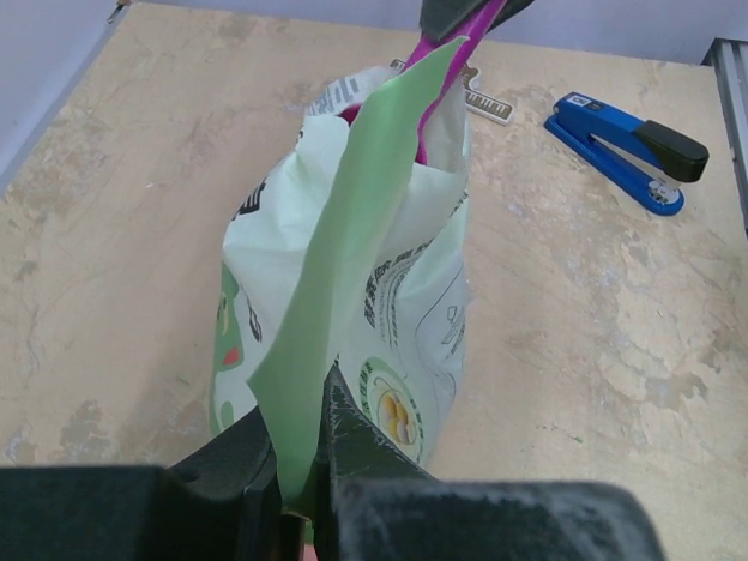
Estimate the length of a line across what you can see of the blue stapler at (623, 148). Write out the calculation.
Physical span ≈ 14.0 cm
Opposite edges: (554, 109), (683, 182)
Span in pixels = √((683 - 554)² + (182 - 109)²) = 148 px
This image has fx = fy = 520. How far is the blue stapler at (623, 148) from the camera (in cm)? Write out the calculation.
Distance from the camera = focal length · physical span / span in pixels = 520 · 14.0 / 148 = 49.2 cm
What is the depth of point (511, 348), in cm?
41.5
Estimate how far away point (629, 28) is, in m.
0.59
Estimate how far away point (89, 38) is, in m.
0.62
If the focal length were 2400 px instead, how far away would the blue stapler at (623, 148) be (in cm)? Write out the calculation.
Distance from the camera = focal length · physical span / span in pixels = 2400 · 14.0 / 148 = 227.0 cm
